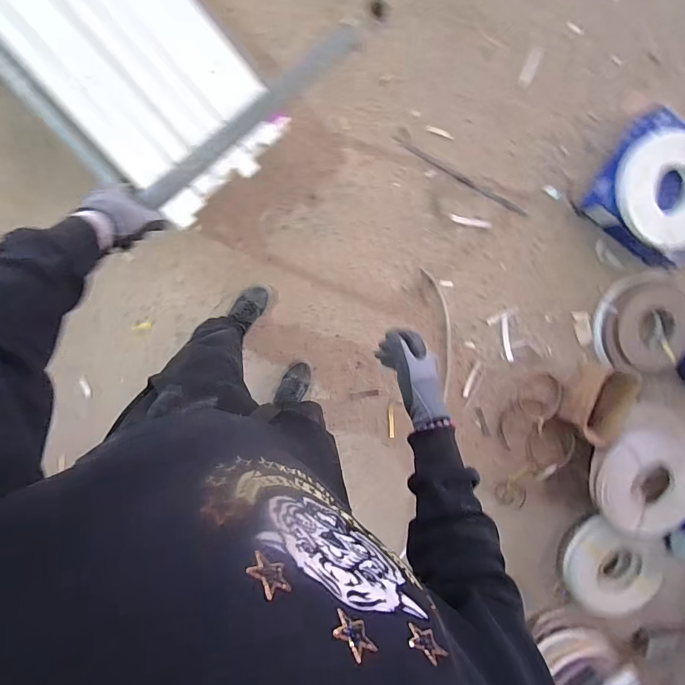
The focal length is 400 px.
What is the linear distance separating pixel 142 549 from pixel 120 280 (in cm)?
128.8

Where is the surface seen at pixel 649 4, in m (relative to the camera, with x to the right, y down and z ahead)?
(1.188, -1.307, 1.549)

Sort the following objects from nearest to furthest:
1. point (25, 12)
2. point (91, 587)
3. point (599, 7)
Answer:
point (91, 587) < point (25, 12) < point (599, 7)

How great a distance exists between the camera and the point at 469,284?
1.569 meters

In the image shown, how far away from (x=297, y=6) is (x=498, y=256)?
1.178m

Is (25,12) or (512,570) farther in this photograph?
(512,570)

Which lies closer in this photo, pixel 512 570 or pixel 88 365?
pixel 88 365

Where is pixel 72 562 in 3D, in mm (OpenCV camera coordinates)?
(-133, 108, 197)

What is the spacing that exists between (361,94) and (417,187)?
376 millimetres

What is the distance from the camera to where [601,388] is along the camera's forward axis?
1.550m

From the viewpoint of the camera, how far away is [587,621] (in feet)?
5.328

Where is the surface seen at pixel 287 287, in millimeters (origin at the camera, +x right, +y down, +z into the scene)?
(-200, -198, 1446)

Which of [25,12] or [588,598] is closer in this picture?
[25,12]

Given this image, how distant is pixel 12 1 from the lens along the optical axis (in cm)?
99.9

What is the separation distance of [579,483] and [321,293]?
1303mm

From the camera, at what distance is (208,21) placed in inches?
41.75

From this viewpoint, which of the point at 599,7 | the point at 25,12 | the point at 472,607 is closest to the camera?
the point at 472,607

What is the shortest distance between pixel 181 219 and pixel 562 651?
2161mm

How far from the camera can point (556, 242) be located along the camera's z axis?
160.4cm

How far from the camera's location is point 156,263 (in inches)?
52.63

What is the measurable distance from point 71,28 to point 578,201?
174.4cm

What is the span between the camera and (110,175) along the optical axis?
1.111m

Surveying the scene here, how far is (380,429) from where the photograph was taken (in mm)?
1577
